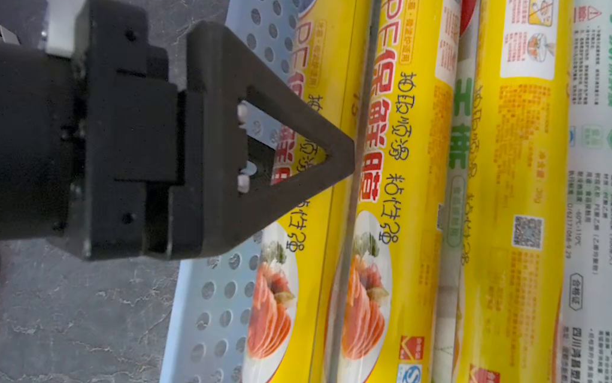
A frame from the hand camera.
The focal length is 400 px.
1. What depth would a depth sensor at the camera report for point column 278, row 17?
25.9 cm.
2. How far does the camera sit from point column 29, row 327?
41.9 cm.
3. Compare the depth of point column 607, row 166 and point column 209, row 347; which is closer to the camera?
Point column 607, row 166.
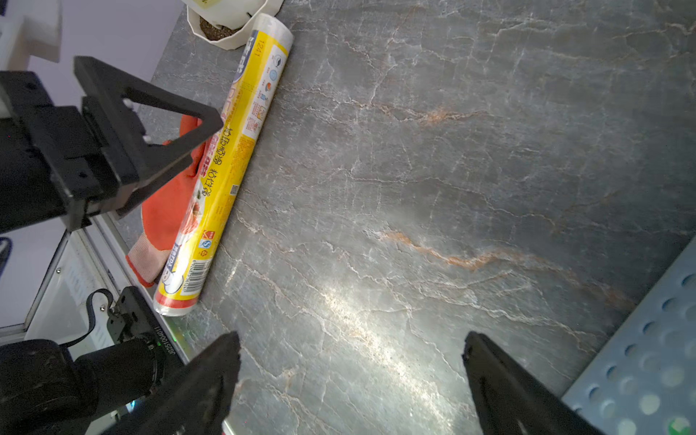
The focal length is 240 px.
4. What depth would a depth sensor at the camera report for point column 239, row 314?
26.4 cm.
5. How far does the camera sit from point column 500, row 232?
17.8 cm.
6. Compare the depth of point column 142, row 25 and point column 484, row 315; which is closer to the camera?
Point column 484, row 315.
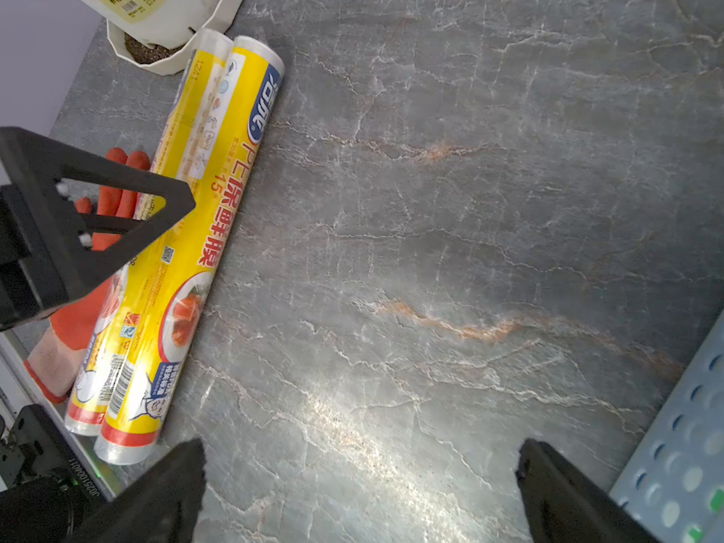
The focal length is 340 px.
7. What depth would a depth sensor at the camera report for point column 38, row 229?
13.0 cm.
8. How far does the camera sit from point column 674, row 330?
17.5 cm.
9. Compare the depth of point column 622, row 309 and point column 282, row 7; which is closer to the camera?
Point column 622, row 309.
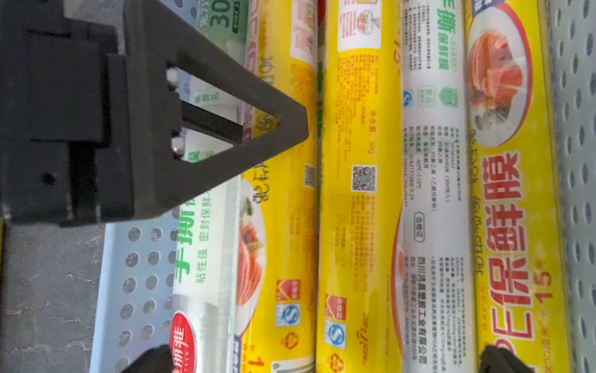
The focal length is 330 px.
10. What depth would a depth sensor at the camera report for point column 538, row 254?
14.0 cm.
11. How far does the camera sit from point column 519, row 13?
15.5 cm.
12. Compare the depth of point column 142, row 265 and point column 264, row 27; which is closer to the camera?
Point column 264, row 27.
